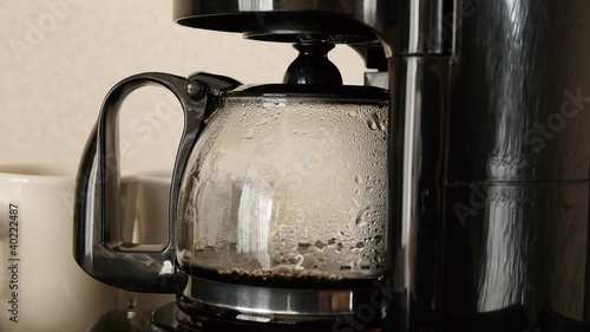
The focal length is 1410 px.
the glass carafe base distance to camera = 64.5 cm
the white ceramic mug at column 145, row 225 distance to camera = 82.2 cm
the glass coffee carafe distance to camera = 65.7 cm
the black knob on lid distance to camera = 68.3 cm
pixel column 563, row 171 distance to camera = 61.5 cm
